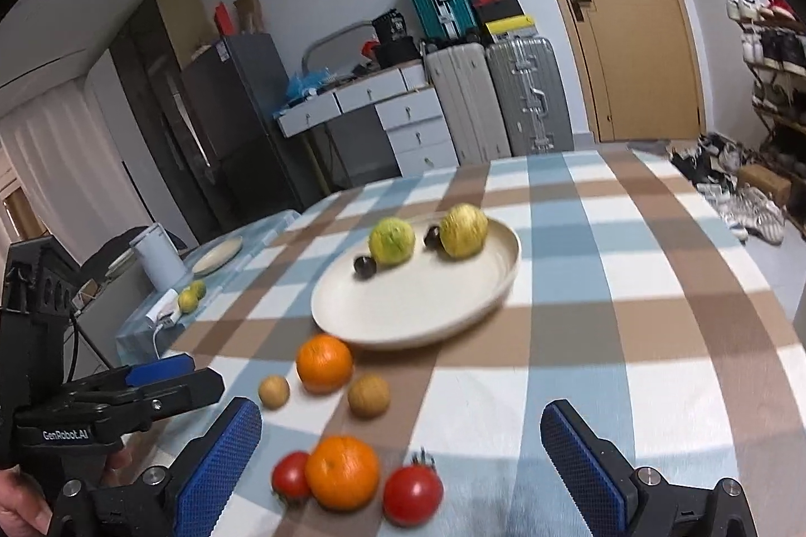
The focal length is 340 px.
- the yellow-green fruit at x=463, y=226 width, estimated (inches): 1.8
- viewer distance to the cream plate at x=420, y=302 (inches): 12.0
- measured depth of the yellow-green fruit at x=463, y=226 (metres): 0.311
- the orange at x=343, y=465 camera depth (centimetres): 16.5
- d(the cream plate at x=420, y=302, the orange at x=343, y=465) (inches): 6.8
